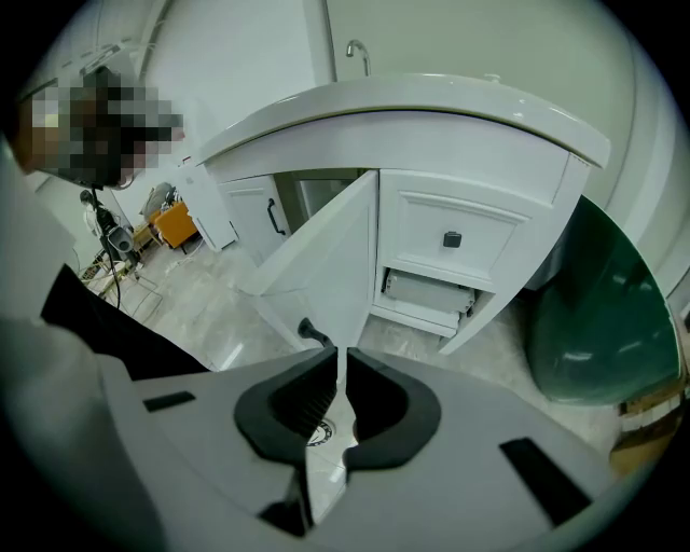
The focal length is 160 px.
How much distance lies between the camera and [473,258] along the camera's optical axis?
0.864ft

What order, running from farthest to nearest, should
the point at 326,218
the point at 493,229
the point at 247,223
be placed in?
the point at 247,223 → the point at 493,229 → the point at 326,218

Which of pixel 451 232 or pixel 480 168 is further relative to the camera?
pixel 451 232

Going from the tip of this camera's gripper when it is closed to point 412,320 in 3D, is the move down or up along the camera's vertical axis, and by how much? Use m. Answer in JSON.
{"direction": "down", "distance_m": 0.125}

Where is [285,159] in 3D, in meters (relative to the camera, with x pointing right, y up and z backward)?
(-0.130, 0.242, -0.303)

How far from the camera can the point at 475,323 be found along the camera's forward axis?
0.385 meters

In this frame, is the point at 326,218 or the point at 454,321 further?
the point at 454,321

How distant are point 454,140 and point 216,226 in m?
1.784

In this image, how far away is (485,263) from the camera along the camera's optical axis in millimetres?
257

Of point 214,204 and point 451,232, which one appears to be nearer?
point 451,232

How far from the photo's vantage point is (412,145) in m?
0.197

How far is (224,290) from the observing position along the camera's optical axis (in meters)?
1.008

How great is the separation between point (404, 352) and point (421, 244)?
526 mm

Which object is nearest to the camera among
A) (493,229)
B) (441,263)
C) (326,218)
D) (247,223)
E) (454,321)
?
(326,218)

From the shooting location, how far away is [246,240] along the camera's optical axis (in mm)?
647

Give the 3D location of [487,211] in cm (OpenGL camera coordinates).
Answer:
(22.3, 9.1, -19.7)

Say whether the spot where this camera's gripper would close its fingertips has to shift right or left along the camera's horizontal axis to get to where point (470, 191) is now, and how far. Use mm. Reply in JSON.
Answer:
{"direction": "right", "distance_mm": 195}

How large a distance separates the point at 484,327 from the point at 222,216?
6.937 ft

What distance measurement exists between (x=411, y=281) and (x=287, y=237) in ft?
1.323

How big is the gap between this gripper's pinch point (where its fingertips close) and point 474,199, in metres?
0.275

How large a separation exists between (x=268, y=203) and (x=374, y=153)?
0.332 m

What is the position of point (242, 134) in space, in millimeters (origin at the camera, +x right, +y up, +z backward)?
(-228, 302, -262)

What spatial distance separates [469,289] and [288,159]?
0.559 metres

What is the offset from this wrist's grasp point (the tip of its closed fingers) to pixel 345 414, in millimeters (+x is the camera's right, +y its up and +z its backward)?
(10, -506, -399)

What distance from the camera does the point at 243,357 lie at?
26.61 inches

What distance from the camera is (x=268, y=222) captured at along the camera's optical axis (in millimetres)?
496

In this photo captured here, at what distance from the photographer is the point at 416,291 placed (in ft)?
1.473
